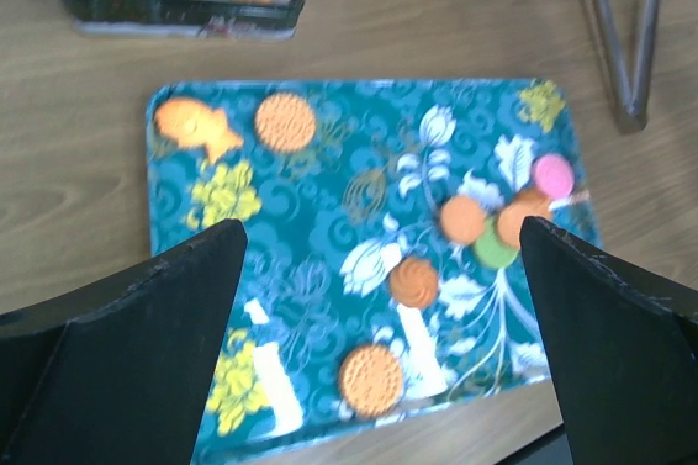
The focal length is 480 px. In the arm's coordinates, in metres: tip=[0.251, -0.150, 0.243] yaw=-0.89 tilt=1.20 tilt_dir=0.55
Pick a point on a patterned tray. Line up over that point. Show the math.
Patterned tray: pixel (334, 211)
Where the gripper would land: (284, 283)
Gap right in the picture ≈ 0.037 m
Gap up in the picture ≈ 0.057 m
Picture right, in the arm's axes = (cos(yaw), sin(yaw)) = (cos(-0.89), sin(-0.89)) = (0.629, -0.777)
Picture up, in the arm's axes = (-sin(yaw), cos(yaw)) = (0.777, 0.629)
Move = gap right * picture right + gap up * picture up = 0.037 * (0.629, -0.777) + 0.057 * (0.777, 0.629) = (0.068, 0.007) m
Goal = tip + move = (0.251, -0.150) + (0.068, 0.007) = (0.319, -0.143) m
Length of the move = sqrt(0.068^2 + 0.007^2) = 0.068 m
Lined up before moving (within 0.02 m)? 0.068 >= 0.02, so no
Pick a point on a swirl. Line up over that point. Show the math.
Swirl: pixel (413, 280)
Where the gripper would land: (284, 283)
Gap right in the picture ≈ 0.101 m
Gap up in the picture ≈ 0.003 m
Picture right, in the arm's axes = (cos(yaw), sin(yaw)) = (cos(-0.89), sin(-0.89)) = (0.629, -0.777)
Picture up, in the arm's axes = (-sin(yaw), cos(yaw)) = (0.777, 0.629)
Move = gap right * picture right + gap up * picture up = 0.101 * (0.629, -0.777) + 0.003 * (0.777, 0.629) = (0.066, -0.077) m
Goal = tip + move = (0.251, -0.150) + (0.066, -0.077) = (0.317, -0.227) m
Length of the move = sqrt(0.066^2 + (-0.077)^2) = 0.101 m
Lined up before moving (within 0.02 m)? 0.101 >= 0.02, so no
